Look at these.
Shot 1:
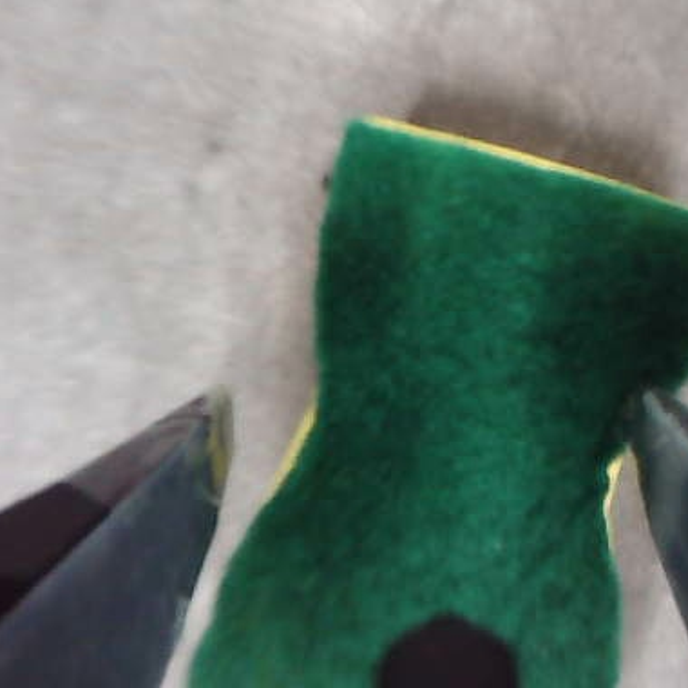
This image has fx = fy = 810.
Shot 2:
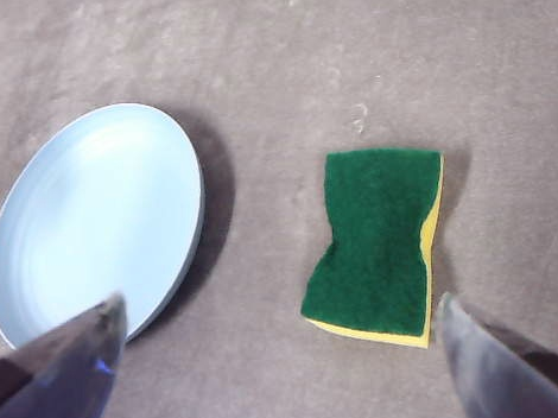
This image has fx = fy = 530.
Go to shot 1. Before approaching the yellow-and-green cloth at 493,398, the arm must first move 0.9 centimetres to the right and 0.9 centimetres up.
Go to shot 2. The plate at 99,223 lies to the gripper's left.
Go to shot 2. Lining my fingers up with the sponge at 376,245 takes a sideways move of 4.9 centimetres to the right.
